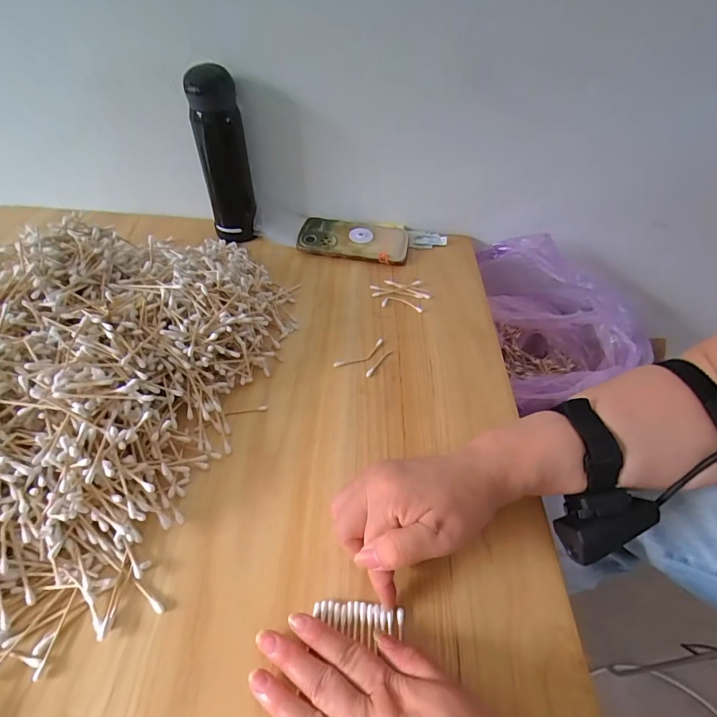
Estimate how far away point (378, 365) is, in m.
0.457
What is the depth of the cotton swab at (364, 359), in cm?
45.9
